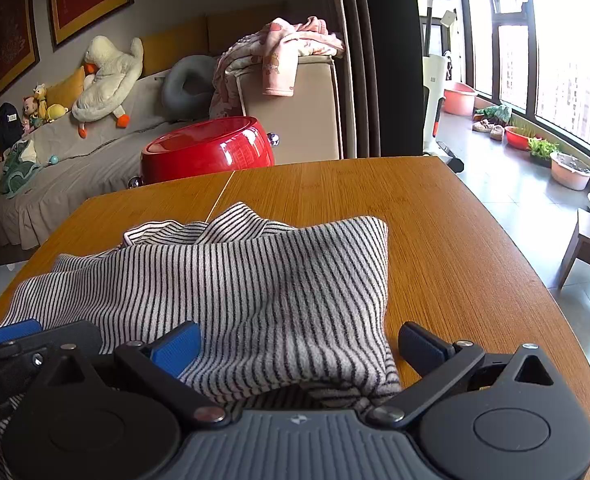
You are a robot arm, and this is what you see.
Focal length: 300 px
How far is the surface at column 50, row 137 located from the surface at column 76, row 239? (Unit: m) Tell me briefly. ~1.783 metres
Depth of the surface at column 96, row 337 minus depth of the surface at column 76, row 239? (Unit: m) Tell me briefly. That's about -0.197 metres.
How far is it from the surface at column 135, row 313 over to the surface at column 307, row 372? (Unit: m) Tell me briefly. That's roughly 0.096 metres.
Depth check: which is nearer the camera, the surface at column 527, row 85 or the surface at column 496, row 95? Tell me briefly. The surface at column 527, row 85 sits closer.
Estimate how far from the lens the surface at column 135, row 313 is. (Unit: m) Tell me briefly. Depth: 0.139 metres.
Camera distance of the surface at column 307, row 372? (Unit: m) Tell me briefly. Roughly 0.100 metres.
